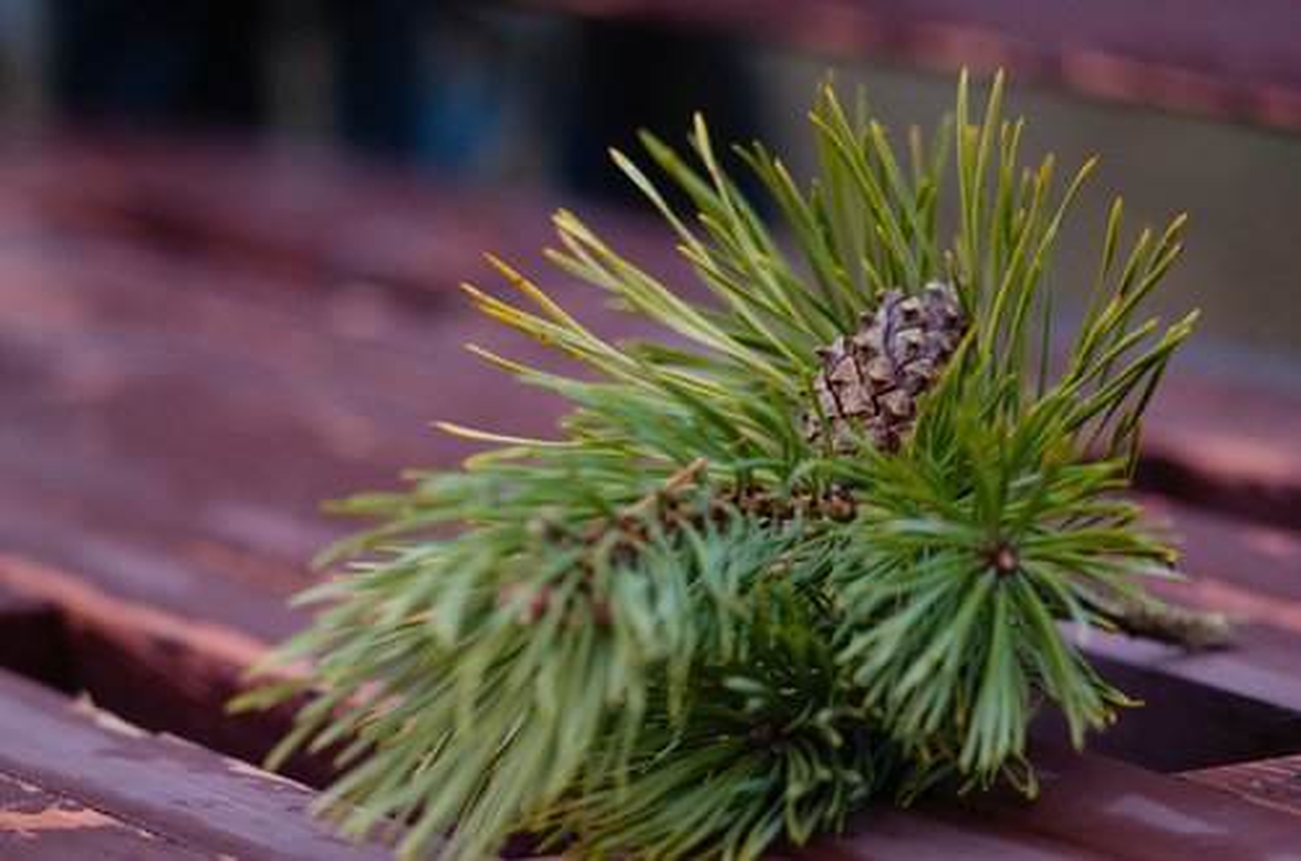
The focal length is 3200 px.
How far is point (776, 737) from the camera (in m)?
0.616
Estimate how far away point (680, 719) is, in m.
0.612
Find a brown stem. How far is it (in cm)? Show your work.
Location: (1177, 625)
Edge pixels: (1112, 617), (1232, 633)
Span in the image = sqrt((1232 - 1112)^2 + (633 - 617)^2) = 121 px
Physical span ≈ 2.7 cm
Depth = focal length * physical span / span in the image = 3200 * 2.7 / 121 = 71.4 cm
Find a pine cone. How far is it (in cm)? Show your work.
Location: (885, 370)
Edge pixels: (823, 448), (951, 287)
Span in the image = sqrt((951 - 823)^2 + (448 - 287)^2) = 206 px
Physical span ≈ 4.1 cm
Depth = focal length * physical span / span in the image = 3200 * 4.1 / 206 = 63.7 cm
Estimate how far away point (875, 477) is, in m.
0.628
